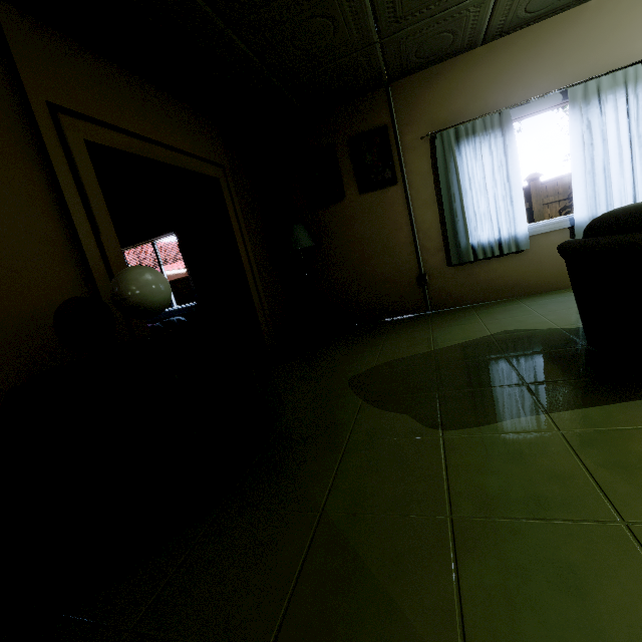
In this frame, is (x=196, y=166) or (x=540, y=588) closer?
(x=540, y=588)

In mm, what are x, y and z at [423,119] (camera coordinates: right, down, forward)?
(1213, -2373, 3787)

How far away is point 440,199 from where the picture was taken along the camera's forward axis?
12.9 feet

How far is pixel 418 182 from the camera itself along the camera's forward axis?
3961 millimetres

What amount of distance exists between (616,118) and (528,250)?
1.43m

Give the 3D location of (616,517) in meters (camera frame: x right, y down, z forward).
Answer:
(0.93, 0.62, 1.01)

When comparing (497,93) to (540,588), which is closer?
(540,588)

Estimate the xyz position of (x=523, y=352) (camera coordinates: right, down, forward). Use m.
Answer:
(1.48, 0.23, 2.35)

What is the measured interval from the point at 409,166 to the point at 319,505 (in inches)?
153

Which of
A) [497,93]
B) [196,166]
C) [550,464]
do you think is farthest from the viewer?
[497,93]

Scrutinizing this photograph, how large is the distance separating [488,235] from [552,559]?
363 cm

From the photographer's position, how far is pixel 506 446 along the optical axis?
144cm

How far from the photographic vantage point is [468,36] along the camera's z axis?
3.24m

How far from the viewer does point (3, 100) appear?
1731mm

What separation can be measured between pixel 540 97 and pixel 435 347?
292 cm

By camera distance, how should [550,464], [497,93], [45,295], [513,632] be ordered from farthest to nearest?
1. [497,93]
2. [45,295]
3. [550,464]
4. [513,632]

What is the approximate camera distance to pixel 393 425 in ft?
5.97

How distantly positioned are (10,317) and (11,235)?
1.43 ft

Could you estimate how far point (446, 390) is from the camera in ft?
6.79

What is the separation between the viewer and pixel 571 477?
119 centimetres

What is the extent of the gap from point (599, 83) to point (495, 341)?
2.93 metres

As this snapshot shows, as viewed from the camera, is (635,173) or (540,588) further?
(635,173)

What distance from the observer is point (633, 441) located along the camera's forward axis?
4.23ft
